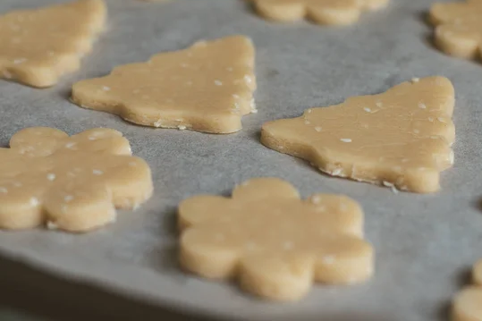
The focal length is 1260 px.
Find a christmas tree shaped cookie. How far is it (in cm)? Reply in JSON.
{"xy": [377, 136], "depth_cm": 42.4}
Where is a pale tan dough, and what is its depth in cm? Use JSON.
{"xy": [274, 239], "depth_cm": 37.1}
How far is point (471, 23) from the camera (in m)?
0.502
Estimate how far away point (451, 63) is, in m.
0.485
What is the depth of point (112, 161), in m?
0.408
